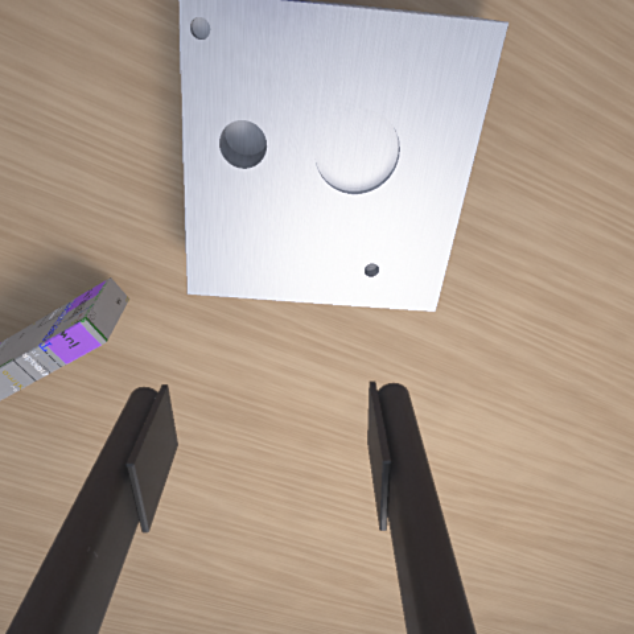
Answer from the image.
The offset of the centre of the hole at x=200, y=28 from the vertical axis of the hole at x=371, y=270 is 17 cm.
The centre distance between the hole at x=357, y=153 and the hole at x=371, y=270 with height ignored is 8 cm.
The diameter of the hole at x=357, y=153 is 5 cm.
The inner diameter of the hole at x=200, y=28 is 1 cm.
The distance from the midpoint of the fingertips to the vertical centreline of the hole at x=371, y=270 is 10 cm.
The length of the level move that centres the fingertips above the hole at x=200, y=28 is 7 cm.
